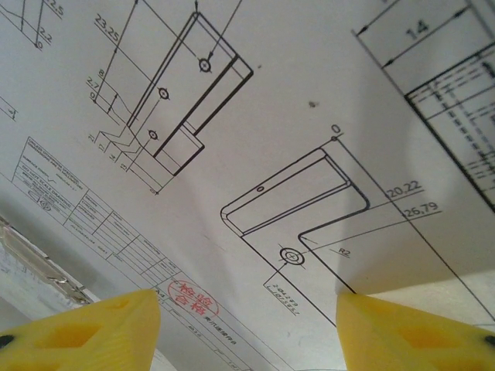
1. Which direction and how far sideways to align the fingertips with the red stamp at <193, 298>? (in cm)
left: 2.5cm
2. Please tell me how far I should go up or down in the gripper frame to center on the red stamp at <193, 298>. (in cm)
down: 2.9cm
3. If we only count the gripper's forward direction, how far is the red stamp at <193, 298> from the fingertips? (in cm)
3.2cm
